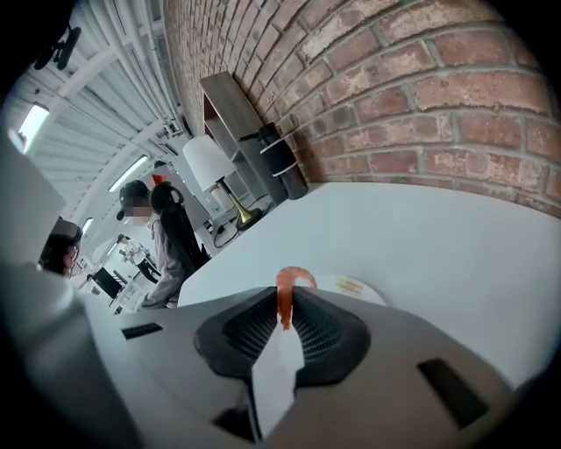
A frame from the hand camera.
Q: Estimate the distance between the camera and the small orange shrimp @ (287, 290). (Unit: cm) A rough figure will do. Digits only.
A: 10
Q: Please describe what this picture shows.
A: A gripper holds a small orange object above a white table near a brick wall, with a lamp and a person wearing a cap in the background.
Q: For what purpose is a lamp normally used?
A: Providing light.
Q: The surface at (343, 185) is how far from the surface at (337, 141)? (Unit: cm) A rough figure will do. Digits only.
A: 12
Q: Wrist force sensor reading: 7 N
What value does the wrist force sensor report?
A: The wrist force sensor reports 7 N.
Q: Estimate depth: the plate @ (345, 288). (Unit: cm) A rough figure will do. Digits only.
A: 14
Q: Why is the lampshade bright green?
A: The lampshade is not green; it is white.
